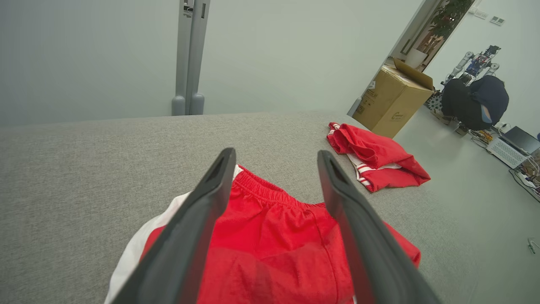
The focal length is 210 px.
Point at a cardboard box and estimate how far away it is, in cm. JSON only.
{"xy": [392, 104], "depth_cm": 97.9}
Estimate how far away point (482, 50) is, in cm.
213.1
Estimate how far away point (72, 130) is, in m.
0.239
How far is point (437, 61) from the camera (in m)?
2.535
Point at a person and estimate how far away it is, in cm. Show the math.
Position in the image: (474, 104)
Edges: (474, 130), (475, 80)
Size in pixels = √((475 − 474)² + (130 − 80)²) = 50 px
Real size ≈ 45.0 cm
Depth = focal length × real size / size in pixels = 210 × 45.0 / 50 = 189.0 cm
